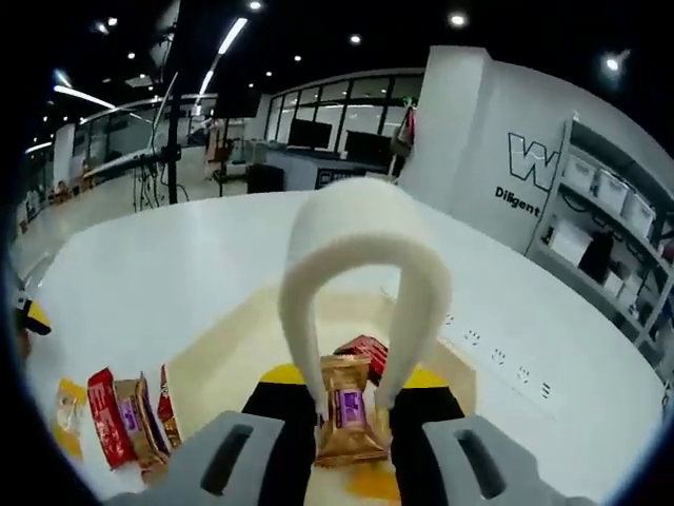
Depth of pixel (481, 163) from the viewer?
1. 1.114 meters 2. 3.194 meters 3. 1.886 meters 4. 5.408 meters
3
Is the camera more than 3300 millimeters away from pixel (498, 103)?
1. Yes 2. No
2
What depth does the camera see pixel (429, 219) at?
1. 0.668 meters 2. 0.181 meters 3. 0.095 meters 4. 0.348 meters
1
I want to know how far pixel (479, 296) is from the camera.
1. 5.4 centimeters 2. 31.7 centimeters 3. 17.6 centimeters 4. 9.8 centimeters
2
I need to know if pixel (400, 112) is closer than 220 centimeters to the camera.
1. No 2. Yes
1
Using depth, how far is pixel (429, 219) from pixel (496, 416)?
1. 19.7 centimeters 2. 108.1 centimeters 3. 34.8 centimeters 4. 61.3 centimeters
4
